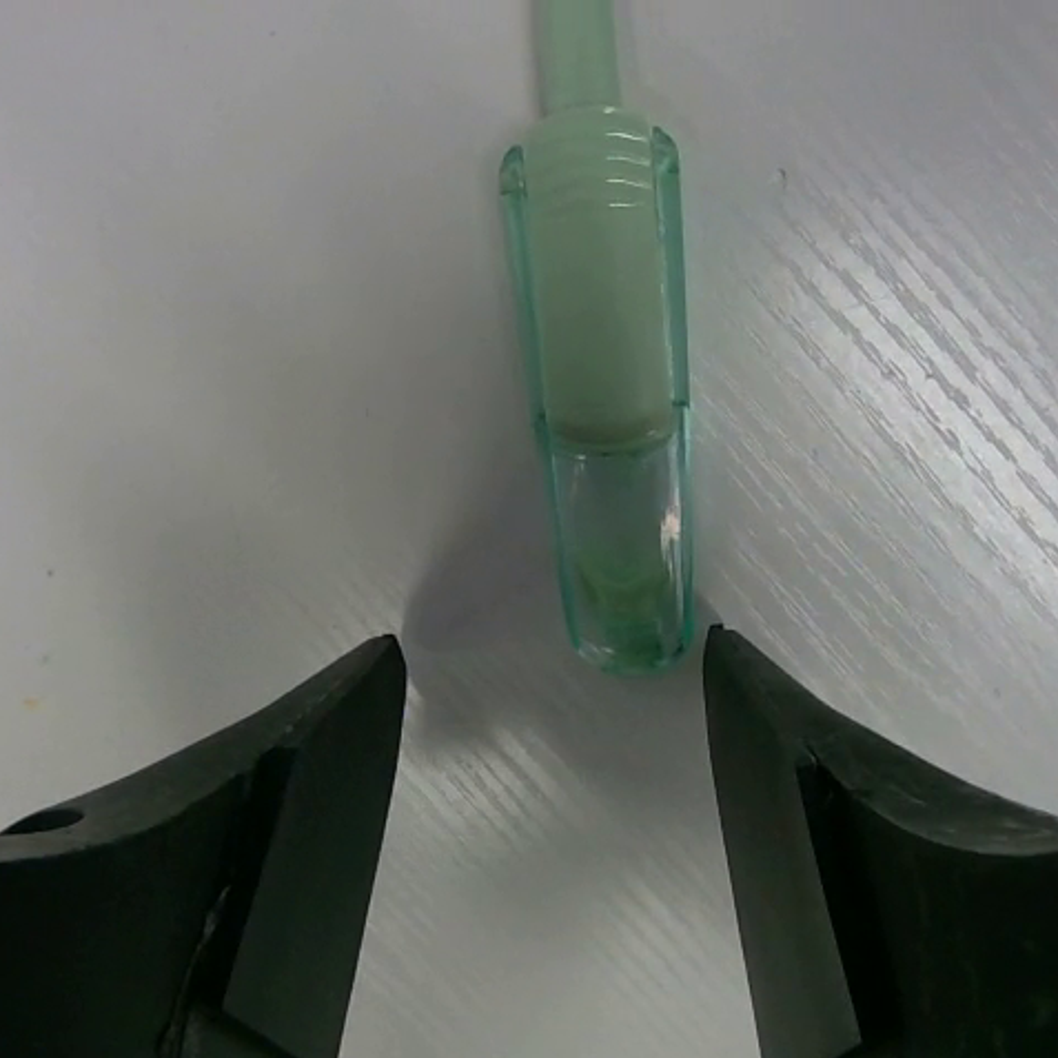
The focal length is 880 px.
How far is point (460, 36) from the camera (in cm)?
13.5
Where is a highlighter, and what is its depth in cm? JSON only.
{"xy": [591, 200], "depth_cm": 13.5}
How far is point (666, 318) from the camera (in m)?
0.14
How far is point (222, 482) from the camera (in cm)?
15.5
